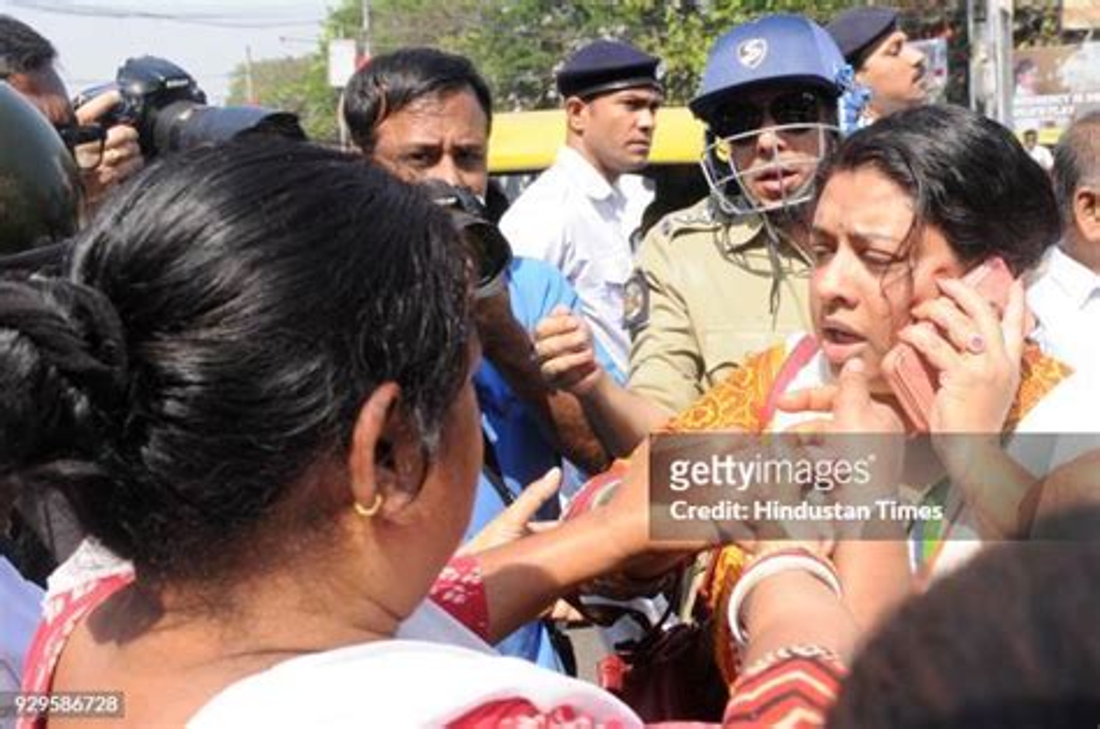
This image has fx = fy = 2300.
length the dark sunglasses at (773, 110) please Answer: Somewhere around 0.13 metres.
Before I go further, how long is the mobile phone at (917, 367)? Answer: It's 0.15 metres long.
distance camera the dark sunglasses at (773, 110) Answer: Approximately 2.67 metres.
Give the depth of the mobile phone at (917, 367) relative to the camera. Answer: About 2.01 metres.
